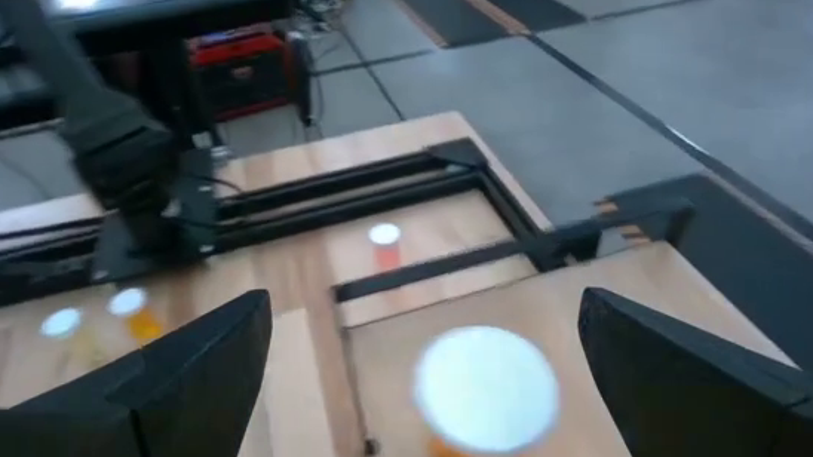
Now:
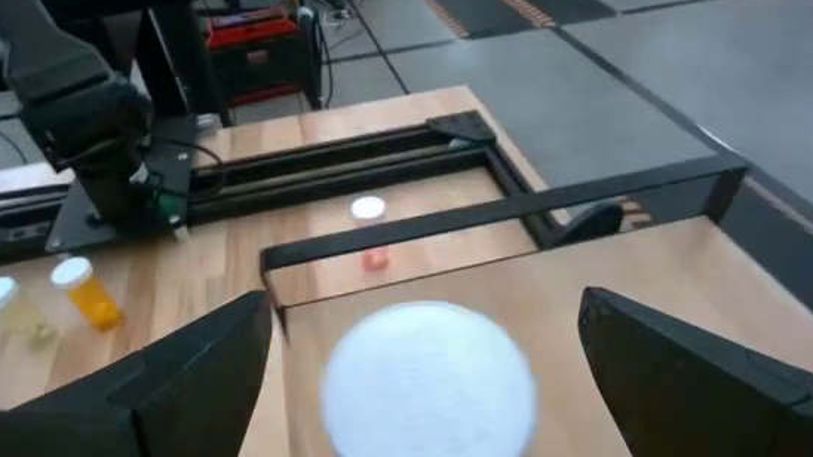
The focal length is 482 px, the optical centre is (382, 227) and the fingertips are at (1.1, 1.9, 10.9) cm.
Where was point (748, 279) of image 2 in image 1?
[706, 300]
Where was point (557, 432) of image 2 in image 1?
[570, 418]
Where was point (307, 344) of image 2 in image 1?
[369, 360]
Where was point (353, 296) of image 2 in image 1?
[395, 318]
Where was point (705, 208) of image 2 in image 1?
[666, 235]
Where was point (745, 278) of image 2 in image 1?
[703, 299]
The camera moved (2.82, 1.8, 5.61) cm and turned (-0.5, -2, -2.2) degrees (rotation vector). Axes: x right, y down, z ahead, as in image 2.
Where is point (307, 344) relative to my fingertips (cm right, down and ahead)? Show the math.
Same point in image 1: (369, 360)
Lens distortion: small
Without the rotation = (369, 360) rotated by (0.5, 2, 2.2) degrees = (381, 355)
Parallax in x = 381 − 307 = 74 px
Pixels from centre = 381 − 382 = -1 px
Depth = (focal length × move right − pixels from centre × move ahead) / parallax = (482 × 2.82 − (-1) × 5.61) / 74 = (1359.24 − (-5.61)) / 74 = 1364.85 / 74 = 18.4 cm
Right of the camera = (x − centre x) × depth / focal length = (307 − 382) × 18.4 / 482 = -2.9 cm
Down from the camera = (y − centre y) × depth / focal length = (344 − 227) × 18.4 / 482 = 4.5 cm
Offset = (right, down, depth) − fingertips = (-2.9, 4.5, 18.4) − (1.1, 1.9, 10.9) = (-4.0, 2.6, 7.5) cm
Would closing now pinch that exact spot? no
